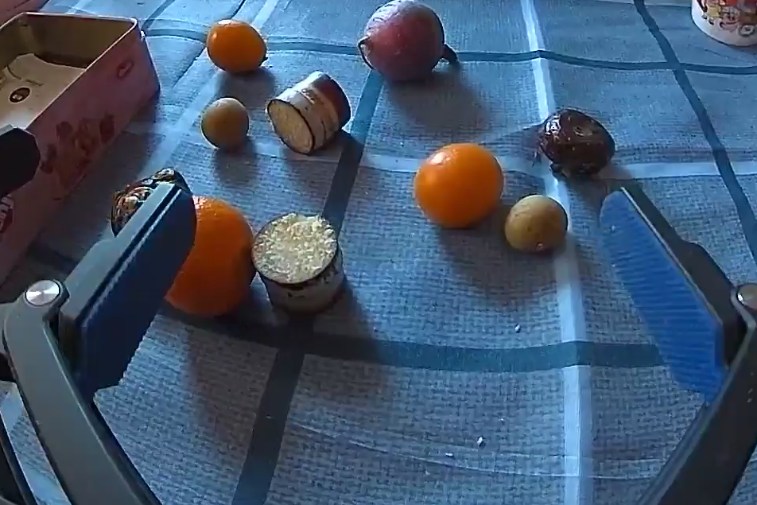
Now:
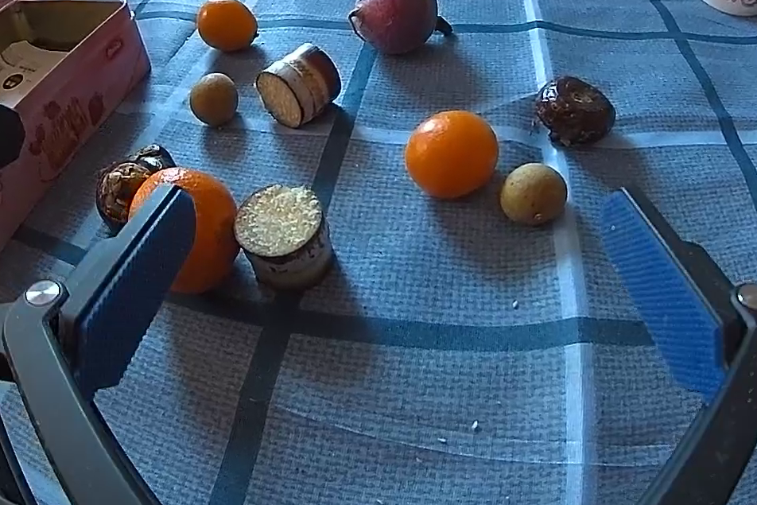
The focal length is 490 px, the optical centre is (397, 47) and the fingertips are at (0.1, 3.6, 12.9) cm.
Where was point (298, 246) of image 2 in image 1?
[315, 274]
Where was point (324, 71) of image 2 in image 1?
[334, 99]
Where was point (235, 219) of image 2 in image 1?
[252, 246]
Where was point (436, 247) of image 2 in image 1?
[443, 273]
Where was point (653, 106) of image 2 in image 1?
[650, 137]
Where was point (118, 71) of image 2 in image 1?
[128, 91]
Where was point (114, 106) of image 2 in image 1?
[124, 126]
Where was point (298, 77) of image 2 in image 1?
[310, 105]
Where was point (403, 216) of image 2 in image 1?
[411, 243]
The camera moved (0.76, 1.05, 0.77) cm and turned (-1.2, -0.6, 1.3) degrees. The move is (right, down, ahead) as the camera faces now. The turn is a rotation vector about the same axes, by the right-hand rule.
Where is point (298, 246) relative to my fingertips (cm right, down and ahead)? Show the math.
In image 1: (315, 274)
Lens distortion: noticeable, but triangulation still works here
With the camera's turn undone = (315, 274) rotated by (1.2, 0.6, -1.3) degrees = (326, 263)
Shift in x = 326 − 298 = 28 px
Pixels from centre = 326 − 397 = -71 px
Depth = (focal length × move right − pixels from centre × move ahead) / shift = (490 × 0.76 − (-71) × 0.77) / 28 = (372.4 − (-54.67)) / 28 = 427.07 / 28 = 15.3 cm
Right of the camera ≈ -3.3 cm
Down from the camera ≈ 6.7 cm
Offset = (right, down, depth) − fingertips = (-3.3, 6.7, 15.3) − (0.1, 3.6, 12.9) = (-3.4, 3.1, 2.4) cm
Would closing now pinch that exact spot? no
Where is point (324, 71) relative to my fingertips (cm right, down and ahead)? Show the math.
In image 1: (334, 99)
Lens distortion: small
With the camera's turn undone = (334, 99) rotated by (1.2, 0.6, -1.3) degrees = (340, 90)
Shift in y = 90 − 71 = 19 px
Pixels from centre = 90 − 47 = 43 px
Depth = (focal length × move down − pixels from centre × move ahead) / shift = (490 × 1.05 − 43 × 0.77) / 19 = (514.5 − 33.11) / 19 = 481.39 / 19 = 25.3 cm
Right of the camera = (x − centre x) × depth / focal length = (324 − 397) × 25.3 / 490 = -3.8 cm
Down from the camera = (y − centre y) × depth / focal length = (71 − 47) × 25.3 / 490 = 1.2 cm
Offset = (right, down, depth) − fingertips = (-3.8, 1.2, 25.3) − (0.1, 3.6, 12.9) = (-3.9, -2.4, 12.4) cm
Would closing now pinch that exact spot? no
